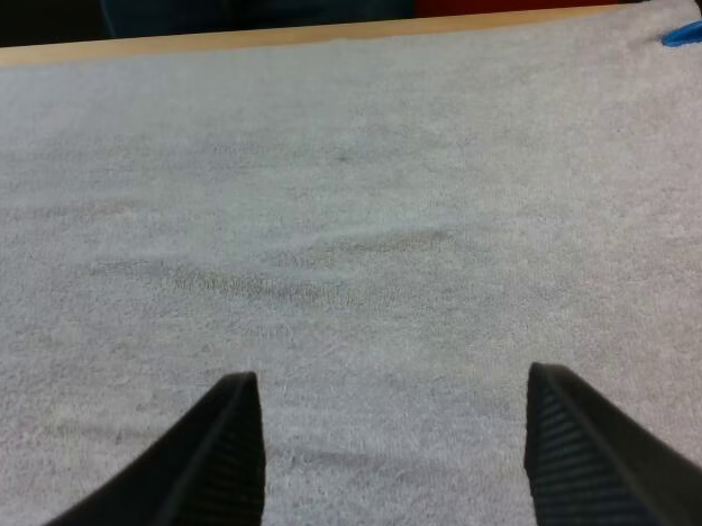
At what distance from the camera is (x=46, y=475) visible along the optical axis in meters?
0.382

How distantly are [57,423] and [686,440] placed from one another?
0.346 metres

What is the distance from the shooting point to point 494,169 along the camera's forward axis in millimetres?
515

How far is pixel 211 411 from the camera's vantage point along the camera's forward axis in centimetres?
10.7

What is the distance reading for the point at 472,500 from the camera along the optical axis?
0.333 m

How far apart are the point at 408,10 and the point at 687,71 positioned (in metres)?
0.351

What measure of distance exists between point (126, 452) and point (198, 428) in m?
0.313

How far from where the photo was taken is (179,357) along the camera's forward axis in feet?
1.408

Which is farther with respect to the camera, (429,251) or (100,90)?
(100,90)

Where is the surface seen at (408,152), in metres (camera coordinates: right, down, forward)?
(0.046, -0.088, 0.546)

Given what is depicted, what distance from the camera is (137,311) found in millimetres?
464

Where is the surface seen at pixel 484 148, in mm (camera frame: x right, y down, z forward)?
(104, -89, 535)

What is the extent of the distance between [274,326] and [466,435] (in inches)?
5.62

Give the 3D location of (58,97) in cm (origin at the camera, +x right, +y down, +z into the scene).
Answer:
(-29.5, -16.8, 70.2)

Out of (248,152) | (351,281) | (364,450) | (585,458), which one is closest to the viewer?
(585,458)

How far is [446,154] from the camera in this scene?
53.6 cm

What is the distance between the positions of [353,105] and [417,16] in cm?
30.3

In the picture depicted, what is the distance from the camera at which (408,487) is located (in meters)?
0.344

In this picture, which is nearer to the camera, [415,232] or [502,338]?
[502,338]

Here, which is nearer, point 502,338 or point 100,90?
point 502,338

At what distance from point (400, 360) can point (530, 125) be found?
0.813 ft

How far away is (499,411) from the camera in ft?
1.204

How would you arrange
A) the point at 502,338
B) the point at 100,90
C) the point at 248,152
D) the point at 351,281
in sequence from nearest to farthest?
the point at 502,338
the point at 351,281
the point at 248,152
the point at 100,90
